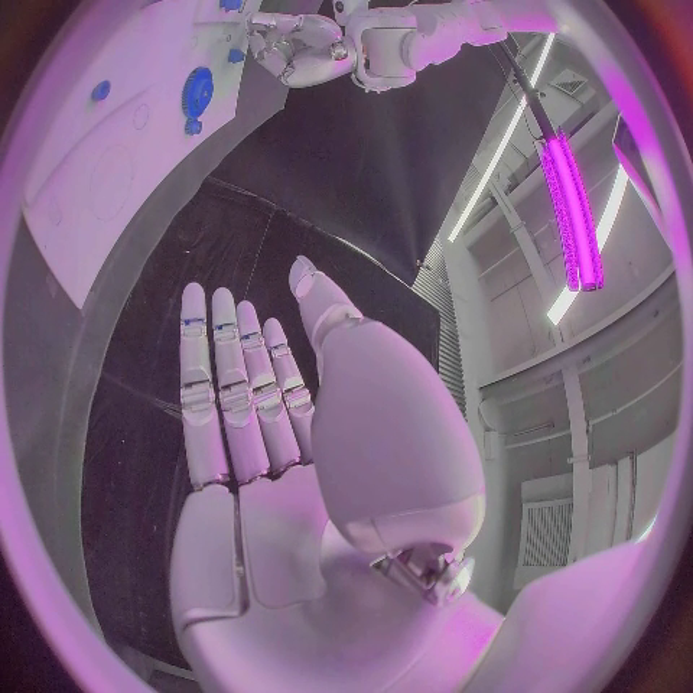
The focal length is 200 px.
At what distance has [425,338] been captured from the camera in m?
1.081

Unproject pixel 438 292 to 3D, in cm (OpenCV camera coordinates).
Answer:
(83.1, -36.4, 150.9)

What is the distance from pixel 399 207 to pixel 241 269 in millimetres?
912

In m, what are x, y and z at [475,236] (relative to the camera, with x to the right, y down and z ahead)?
(2.134, -1.386, 2.447)

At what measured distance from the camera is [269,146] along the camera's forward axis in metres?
0.716

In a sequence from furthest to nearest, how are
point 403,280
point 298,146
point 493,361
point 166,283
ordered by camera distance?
point 493,361
point 403,280
point 298,146
point 166,283

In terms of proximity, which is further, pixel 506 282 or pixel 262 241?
pixel 506 282

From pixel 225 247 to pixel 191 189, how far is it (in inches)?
21.80

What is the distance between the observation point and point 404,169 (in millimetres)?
905

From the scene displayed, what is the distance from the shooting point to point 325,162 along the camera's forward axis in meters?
0.823

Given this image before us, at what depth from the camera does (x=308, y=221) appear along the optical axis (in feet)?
3.159

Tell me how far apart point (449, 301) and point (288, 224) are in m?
1.440

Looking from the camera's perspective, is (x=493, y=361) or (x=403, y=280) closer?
(x=403, y=280)

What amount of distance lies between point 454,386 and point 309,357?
109.2 cm

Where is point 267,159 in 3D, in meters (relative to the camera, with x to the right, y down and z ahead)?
(-0.353, -0.730, 0.749)

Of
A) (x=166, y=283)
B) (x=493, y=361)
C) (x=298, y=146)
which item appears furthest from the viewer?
(x=493, y=361)

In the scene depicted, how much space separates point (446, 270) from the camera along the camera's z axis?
1.756 metres

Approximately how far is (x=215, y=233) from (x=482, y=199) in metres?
3.519

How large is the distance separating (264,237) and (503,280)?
115.66 inches

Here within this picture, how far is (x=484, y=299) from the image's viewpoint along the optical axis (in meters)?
2.156

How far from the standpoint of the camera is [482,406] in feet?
4.527

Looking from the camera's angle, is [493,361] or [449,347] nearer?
[449,347]

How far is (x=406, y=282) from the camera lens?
1.319 metres
